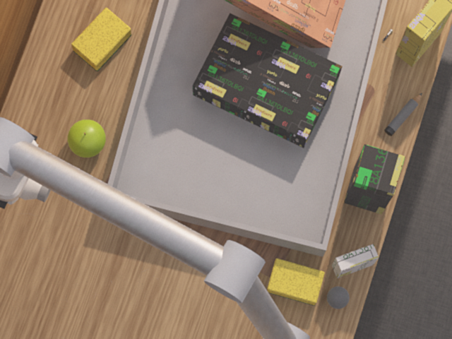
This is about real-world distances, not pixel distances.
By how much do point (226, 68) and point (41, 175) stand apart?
0.63m

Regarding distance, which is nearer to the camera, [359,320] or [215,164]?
[215,164]

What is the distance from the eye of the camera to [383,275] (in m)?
3.29

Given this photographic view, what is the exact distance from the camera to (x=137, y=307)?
2608 mm

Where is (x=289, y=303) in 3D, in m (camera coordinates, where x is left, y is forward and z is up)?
(-0.113, 2.612, -0.239)

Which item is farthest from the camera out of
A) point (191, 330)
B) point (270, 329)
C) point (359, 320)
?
point (359, 320)

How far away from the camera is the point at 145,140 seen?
2669 mm

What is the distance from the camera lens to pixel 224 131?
267.4 centimetres

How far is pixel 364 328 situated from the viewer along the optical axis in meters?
3.27

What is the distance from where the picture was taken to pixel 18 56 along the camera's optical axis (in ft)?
9.20

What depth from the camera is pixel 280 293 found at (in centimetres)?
258.0

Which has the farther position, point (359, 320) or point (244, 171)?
point (359, 320)

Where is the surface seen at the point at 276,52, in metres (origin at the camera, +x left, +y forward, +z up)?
(-0.091, 2.638, 0.210)

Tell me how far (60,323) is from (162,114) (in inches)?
16.61

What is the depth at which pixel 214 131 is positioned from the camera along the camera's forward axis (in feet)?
8.78

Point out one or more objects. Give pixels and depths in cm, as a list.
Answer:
- sponge [295,282]: 258.2 cm
- ball [337,297]: 257.5 cm

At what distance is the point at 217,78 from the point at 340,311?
1.540 ft

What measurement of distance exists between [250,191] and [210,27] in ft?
1.04
